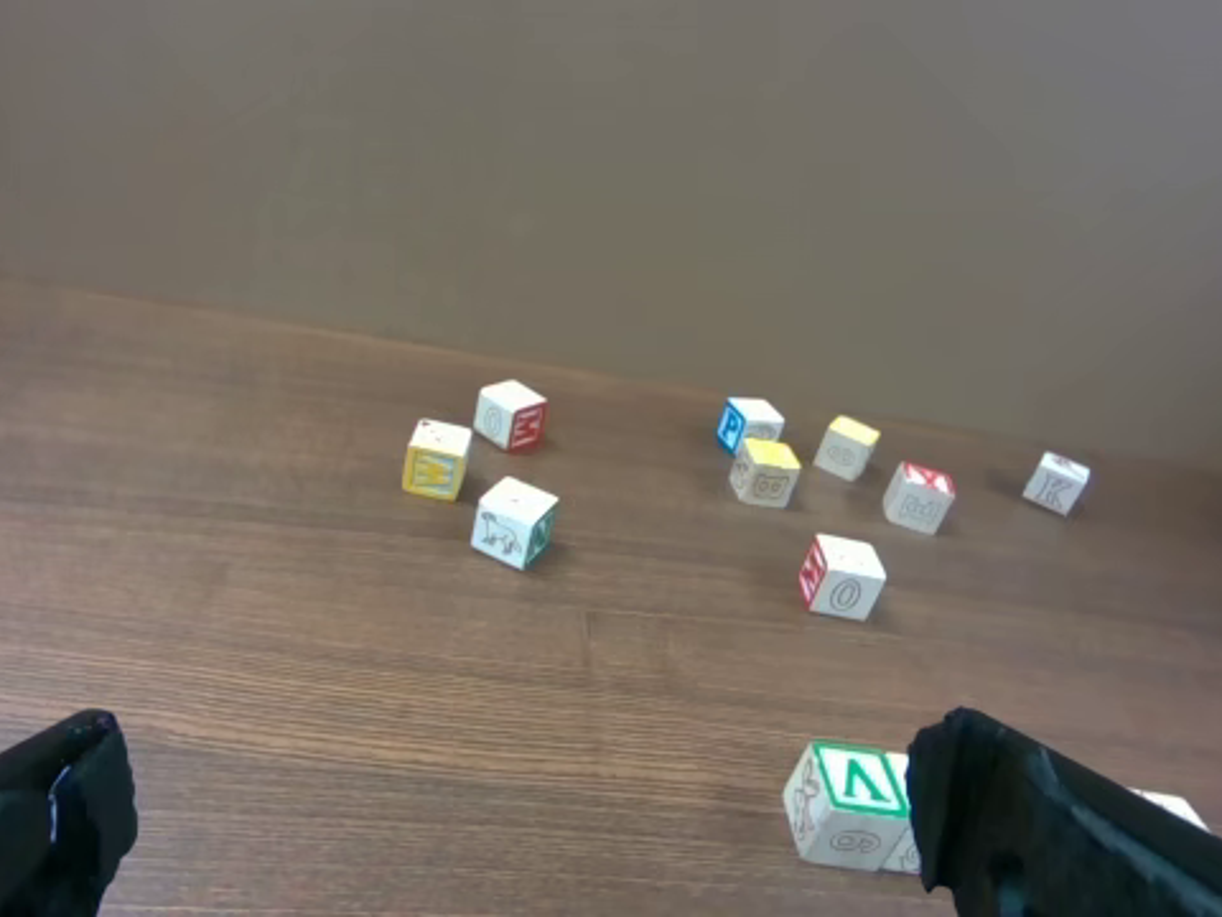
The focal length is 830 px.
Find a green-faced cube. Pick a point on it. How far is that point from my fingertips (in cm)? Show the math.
Where the fingertips would meet: pixel (531, 752), depth ≈ 9.5 cm
Green-faced cube: pixel (843, 798), depth ≈ 28.1 cm
Ahead = object depth - fingertip depth = 28.1 - 9.5 = 18.6 cm
Right of the fingertips ≈ 10.5 cm
Down from the fingertips ≈ 8.2 cm
Straight-line distance = sqrt(ahead^2 + right^2 + down^2) = sqrt(18.6^2 + 10.5^2 + 8.2^2) = 22.9 cm
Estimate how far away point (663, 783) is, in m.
0.309
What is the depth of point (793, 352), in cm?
63.9
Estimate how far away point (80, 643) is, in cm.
31.2
